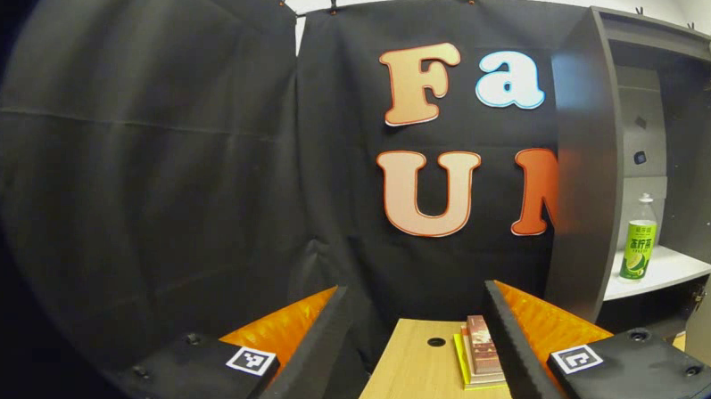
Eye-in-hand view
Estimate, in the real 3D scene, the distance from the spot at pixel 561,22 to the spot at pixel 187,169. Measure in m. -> 1.351
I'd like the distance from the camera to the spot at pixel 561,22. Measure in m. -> 0.669
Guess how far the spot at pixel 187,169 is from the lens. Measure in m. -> 0.574
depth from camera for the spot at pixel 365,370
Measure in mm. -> 1231
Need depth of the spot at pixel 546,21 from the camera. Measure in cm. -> 69.2
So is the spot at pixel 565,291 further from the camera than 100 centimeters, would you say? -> Nope.
